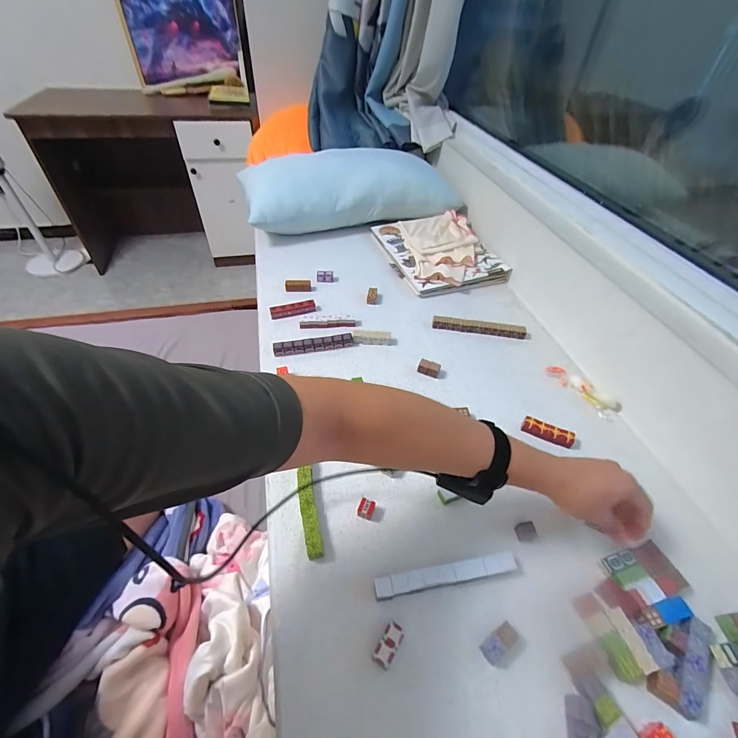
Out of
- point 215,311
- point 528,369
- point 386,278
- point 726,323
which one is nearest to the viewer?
point 726,323

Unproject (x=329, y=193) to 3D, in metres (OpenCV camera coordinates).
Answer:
(-0.120, -0.528, 1.099)

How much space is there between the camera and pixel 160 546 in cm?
66.1

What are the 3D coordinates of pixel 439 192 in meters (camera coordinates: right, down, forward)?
(0.224, -0.563, 1.169)

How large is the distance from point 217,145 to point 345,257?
143.5cm

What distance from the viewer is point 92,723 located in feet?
1.653

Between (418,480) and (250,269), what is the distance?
2342mm

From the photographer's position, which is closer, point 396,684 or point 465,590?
point 396,684

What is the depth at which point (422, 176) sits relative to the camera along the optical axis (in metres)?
1.168

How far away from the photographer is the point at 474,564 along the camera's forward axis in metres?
0.474

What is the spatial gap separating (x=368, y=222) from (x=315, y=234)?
0.176m

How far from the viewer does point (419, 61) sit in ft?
4.269

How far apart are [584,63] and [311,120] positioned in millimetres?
1538

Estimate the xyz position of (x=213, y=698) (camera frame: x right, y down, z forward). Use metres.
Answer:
(-0.228, 0.482, 0.536)

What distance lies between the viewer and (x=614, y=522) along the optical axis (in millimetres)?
436

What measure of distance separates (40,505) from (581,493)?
0.484 meters

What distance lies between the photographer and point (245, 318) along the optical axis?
1.305 m

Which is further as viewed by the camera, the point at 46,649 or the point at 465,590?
the point at 46,649

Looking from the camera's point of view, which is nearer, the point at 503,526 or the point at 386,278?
the point at 503,526

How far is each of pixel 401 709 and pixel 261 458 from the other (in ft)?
1.071

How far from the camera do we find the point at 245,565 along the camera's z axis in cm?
64.9

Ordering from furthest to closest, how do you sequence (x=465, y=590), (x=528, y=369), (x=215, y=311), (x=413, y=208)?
(x=215, y=311) > (x=413, y=208) > (x=528, y=369) > (x=465, y=590)

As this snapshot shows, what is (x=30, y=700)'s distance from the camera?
1.638 ft
